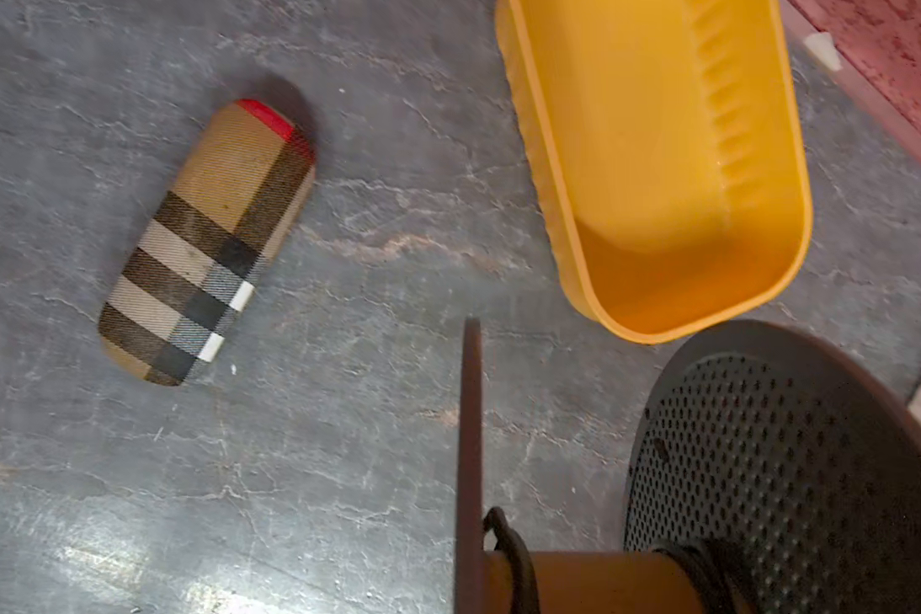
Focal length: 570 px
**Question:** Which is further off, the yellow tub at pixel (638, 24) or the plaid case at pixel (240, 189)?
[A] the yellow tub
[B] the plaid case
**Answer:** A

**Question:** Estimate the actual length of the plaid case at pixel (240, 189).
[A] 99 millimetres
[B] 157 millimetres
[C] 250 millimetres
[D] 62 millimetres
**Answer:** B

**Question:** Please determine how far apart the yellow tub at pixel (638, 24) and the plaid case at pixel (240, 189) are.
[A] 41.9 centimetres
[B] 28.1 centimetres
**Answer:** B

